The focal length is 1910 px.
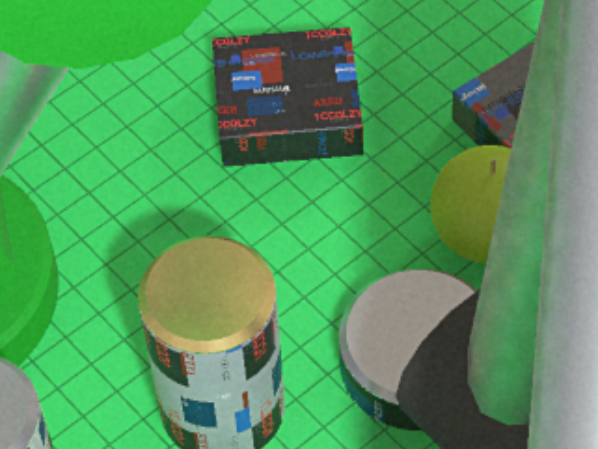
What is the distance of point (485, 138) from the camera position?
1093mm

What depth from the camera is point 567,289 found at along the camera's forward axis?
58.2 cm

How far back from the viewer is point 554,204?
594mm

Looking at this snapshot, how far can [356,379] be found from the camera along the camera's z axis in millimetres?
988

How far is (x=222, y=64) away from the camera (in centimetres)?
111.1

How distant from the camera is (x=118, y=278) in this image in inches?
41.93

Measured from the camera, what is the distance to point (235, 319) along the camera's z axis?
905 mm

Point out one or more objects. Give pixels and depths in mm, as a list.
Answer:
- box [287, 97]: 1095 mm

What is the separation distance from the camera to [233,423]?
37.86 inches
